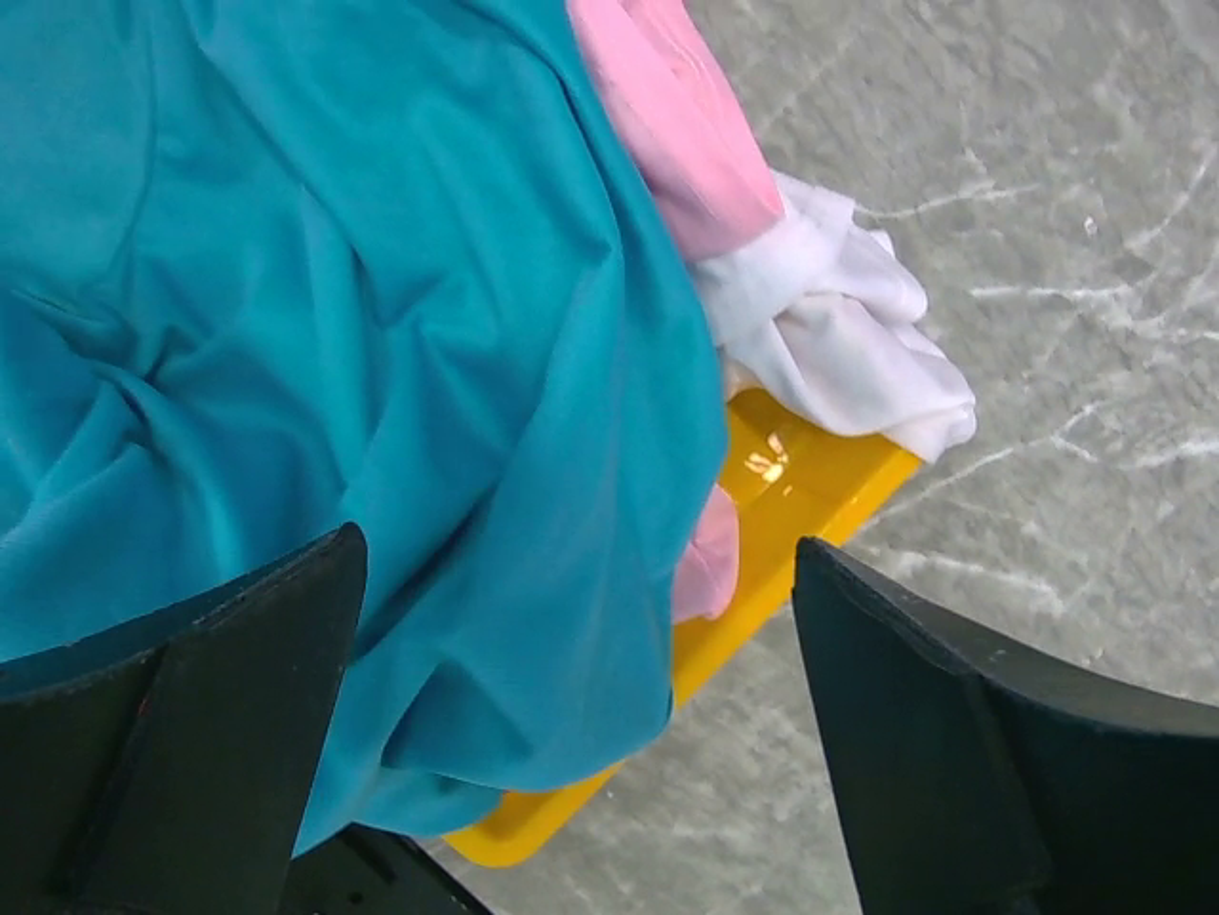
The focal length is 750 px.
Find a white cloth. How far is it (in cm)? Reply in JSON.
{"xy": [814, 305], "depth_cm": 26.7}
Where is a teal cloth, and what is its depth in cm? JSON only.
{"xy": [339, 265], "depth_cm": 23.0}
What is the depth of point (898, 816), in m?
0.096
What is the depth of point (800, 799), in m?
0.370
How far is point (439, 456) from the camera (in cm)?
22.1
